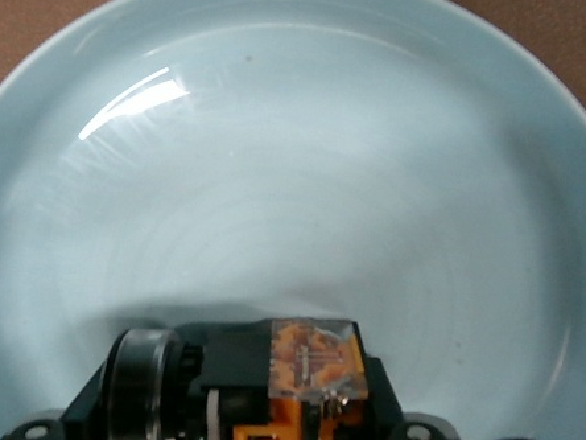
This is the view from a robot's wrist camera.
For this image, determine the depth of the orange switch at (277, 410).
[a] 49mm
[b] 31mm
[c] 77mm
[d] 121mm
d
what is distance between the pale blue plate at (284, 132) and the orange switch at (277, 410)
[a] 68mm
[b] 106mm
[c] 43mm
[d] 28mm
a
Give the 3D distance separating point (503, 149) and point (490, 255).
[a] 16mm
[b] 30mm
b
Taking depth into account, what's the distance between point (314, 16) and point (320, 276)?
[a] 38mm
[b] 69mm
b
Find the depth of point (275, 89).
[a] 127mm
[b] 194mm
a
Under 300mm from the camera, the pale blue plate at (284, 132)?
[a] No
[b] Yes
b
